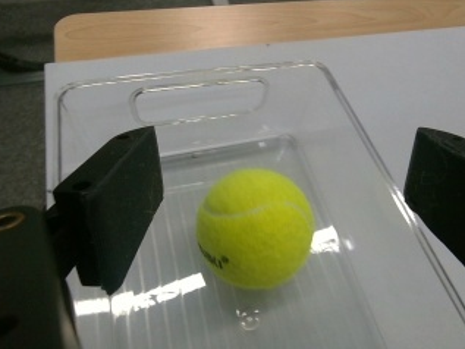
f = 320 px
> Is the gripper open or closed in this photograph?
The gripper is open.
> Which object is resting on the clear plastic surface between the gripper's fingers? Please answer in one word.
Ball
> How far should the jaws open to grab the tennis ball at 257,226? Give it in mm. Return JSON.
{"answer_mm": 60}
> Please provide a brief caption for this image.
Tennis ball on a clear plastic tray
